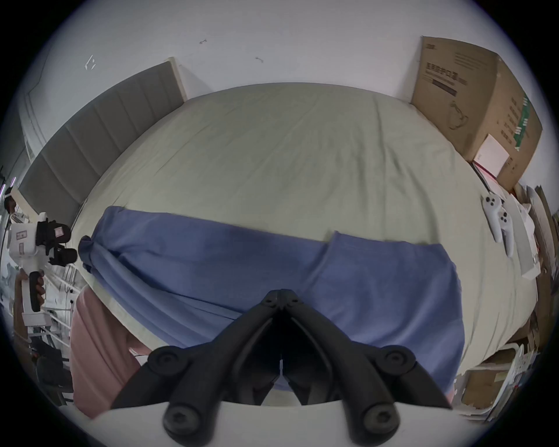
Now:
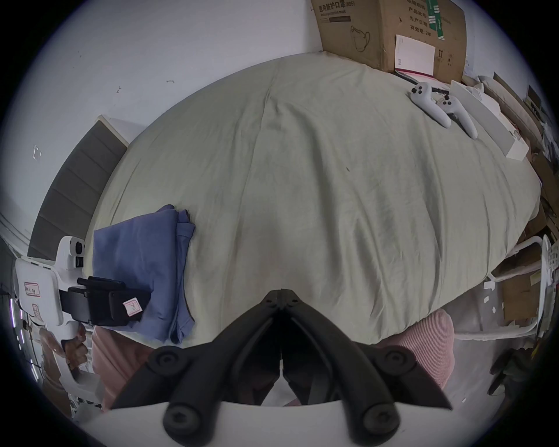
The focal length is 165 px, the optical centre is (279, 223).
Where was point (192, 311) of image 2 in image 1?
hidden
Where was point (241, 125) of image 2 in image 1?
[363, 162]
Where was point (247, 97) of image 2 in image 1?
[357, 126]
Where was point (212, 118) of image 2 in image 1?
[319, 128]
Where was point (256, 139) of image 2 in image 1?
[385, 193]
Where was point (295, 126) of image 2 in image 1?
[416, 198]
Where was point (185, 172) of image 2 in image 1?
[296, 182]
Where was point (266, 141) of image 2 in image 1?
[395, 201]
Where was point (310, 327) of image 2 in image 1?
on the gripper
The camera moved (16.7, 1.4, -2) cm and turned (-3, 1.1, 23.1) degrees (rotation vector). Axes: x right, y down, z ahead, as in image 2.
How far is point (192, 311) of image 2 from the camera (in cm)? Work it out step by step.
Same point in image 1: hidden, so can't triangulate
Depth by eye ≈ 15.5 cm
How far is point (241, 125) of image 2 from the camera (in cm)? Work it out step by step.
Same point in image 1: (363, 162)
Lens distortion: too large to triangulate
Depth by eye ≈ 28.5 cm
